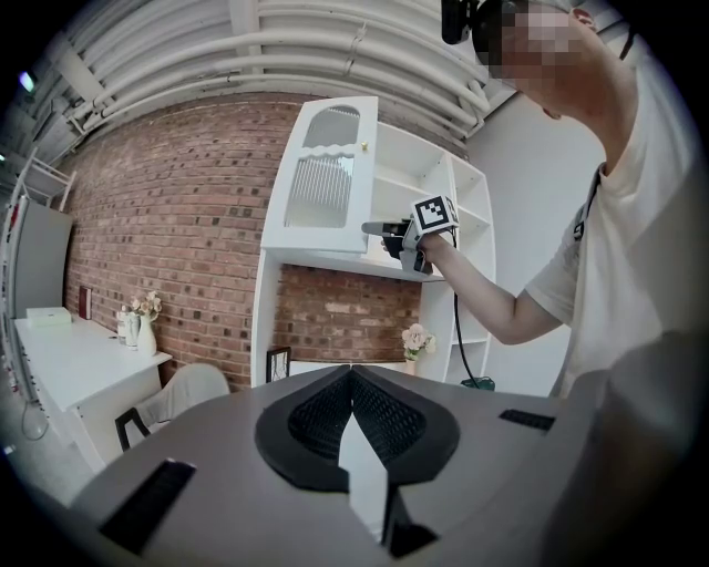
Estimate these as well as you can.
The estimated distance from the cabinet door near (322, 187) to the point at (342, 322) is 23.2 inches.
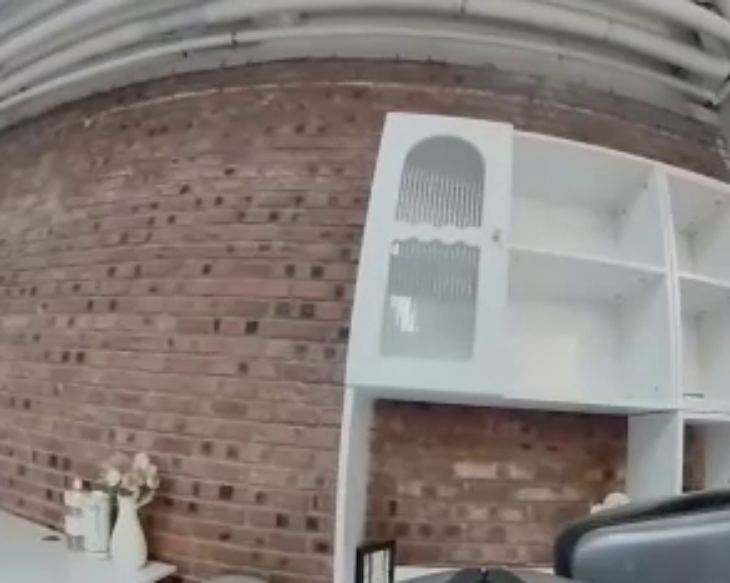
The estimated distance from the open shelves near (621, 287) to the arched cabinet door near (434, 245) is 18.9 inches.
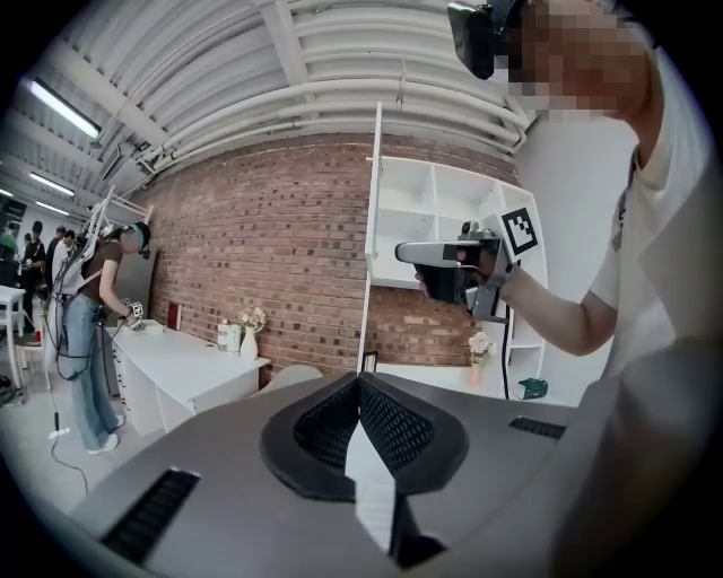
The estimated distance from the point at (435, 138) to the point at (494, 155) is 23.1 inches.
